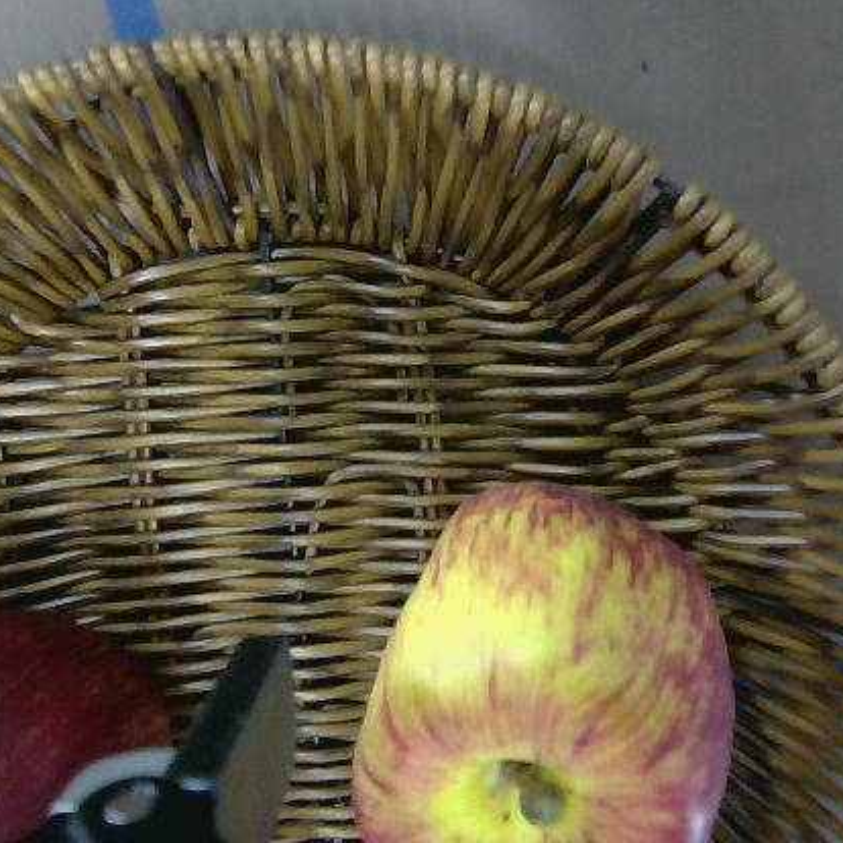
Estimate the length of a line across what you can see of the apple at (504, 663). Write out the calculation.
True span ≈ 5.8 cm
Edge pixels: (381, 663), (729, 663)
Span in pixels = 729 - 381 = 348 px
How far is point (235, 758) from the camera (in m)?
0.115
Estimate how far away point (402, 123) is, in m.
0.179
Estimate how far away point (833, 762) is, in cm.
19.2
